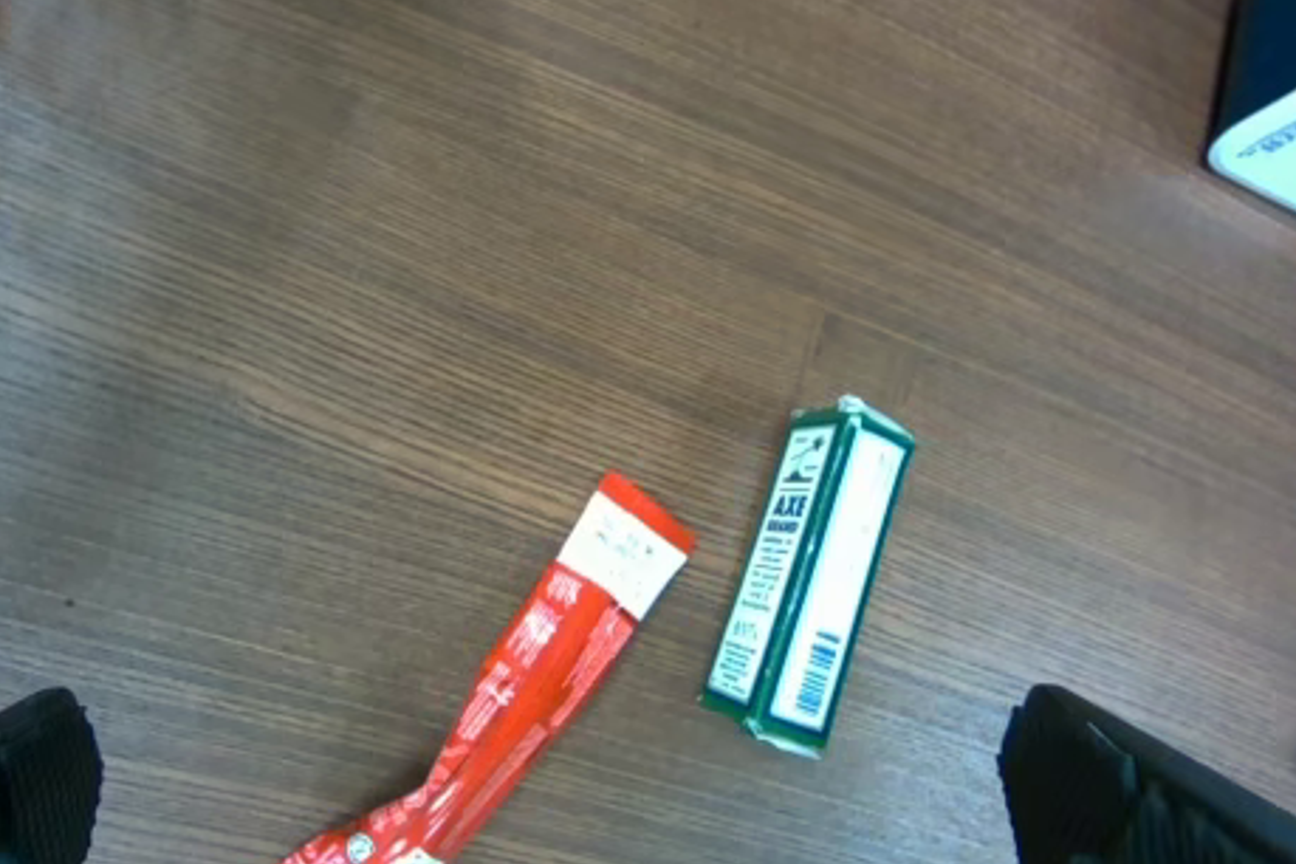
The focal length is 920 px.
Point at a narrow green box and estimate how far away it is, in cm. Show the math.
Location: (840, 478)
Edges: (758, 737), (866, 407)
Apparent size = sqrt((866 - 758)**2 + (737 - 407)**2) = 347 px
True size ~ 9.8 cm
Depth = focal length * true size / apparent size = 920 * 9.8 / 347 = 26.0 cm
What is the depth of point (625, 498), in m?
0.276
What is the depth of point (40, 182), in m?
0.245
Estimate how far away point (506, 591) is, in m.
0.266
